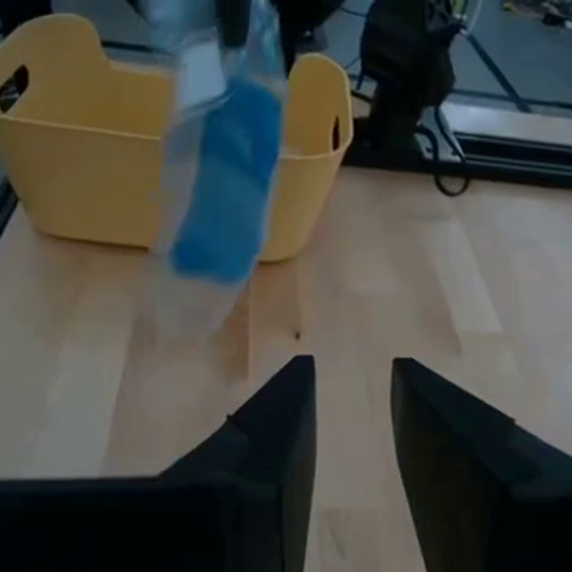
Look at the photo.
[INFO] fingertip line-up move for the yellow basket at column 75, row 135: 6 inches to the left, 1 inch up
